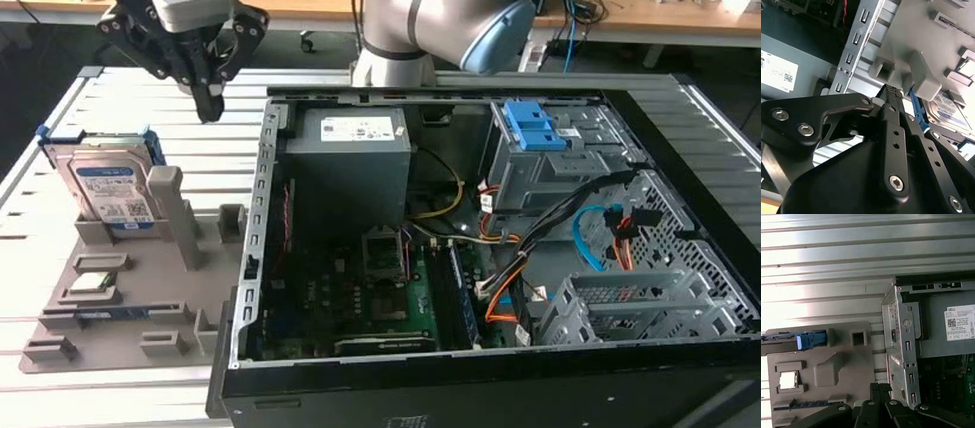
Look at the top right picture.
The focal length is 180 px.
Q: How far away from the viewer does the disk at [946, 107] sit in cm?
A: around 30.4 centimetres
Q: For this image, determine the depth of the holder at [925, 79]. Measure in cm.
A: around 21.8 centimetres
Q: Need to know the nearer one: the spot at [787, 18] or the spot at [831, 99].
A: the spot at [831, 99]
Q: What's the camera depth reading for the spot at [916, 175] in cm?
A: around 8.0 centimetres
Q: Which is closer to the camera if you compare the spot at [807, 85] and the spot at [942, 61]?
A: the spot at [807, 85]
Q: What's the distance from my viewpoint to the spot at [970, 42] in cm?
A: around 31.3 centimetres
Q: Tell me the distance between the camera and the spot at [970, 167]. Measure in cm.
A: around 9.3 centimetres
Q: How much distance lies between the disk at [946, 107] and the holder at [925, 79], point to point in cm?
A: around 11.4 centimetres
